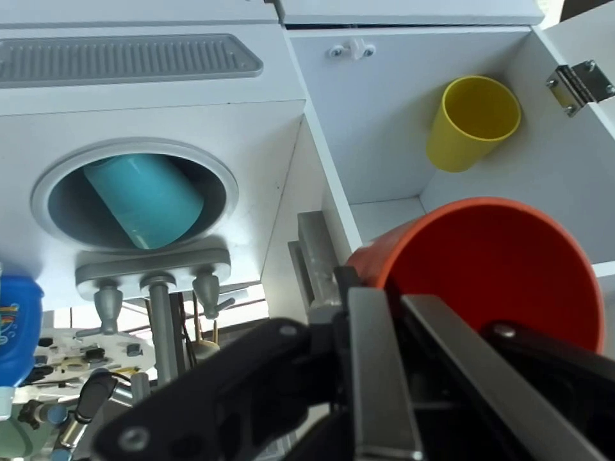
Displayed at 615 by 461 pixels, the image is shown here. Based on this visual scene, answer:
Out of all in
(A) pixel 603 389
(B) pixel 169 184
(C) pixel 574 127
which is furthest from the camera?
(C) pixel 574 127

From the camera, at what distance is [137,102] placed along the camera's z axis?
0.984ft

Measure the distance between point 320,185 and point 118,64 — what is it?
6.37 inches

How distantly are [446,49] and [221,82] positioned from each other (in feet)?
0.764

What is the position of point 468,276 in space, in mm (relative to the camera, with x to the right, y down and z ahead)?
(69, 20, 208)

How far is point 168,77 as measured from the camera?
1.041ft

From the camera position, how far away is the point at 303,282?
327 mm

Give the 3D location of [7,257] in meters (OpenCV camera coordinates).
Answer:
(-0.267, 0.024, 0.402)

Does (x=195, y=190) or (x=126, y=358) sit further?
(x=126, y=358)

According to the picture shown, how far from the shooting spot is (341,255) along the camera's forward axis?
12.02 inches

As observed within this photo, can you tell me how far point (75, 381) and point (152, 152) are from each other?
2.442m

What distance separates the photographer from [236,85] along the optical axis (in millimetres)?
328

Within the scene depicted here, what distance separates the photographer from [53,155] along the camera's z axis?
1.021ft

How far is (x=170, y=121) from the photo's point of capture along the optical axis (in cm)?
31.4

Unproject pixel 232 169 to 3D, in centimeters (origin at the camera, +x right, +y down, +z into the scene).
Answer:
(-6.1, -5.0, 37.7)

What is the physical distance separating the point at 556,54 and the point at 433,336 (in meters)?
0.416

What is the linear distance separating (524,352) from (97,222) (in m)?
0.378

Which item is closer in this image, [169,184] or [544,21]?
[169,184]

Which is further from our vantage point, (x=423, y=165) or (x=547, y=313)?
(x=423, y=165)

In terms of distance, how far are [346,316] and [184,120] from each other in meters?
0.235

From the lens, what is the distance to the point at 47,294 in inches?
18.99

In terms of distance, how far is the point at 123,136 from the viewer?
31.5 cm

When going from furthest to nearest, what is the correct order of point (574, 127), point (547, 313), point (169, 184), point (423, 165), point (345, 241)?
point (423, 165) → point (574, 127) → point (169, 184) → point (345, 241) → point (547, 313)
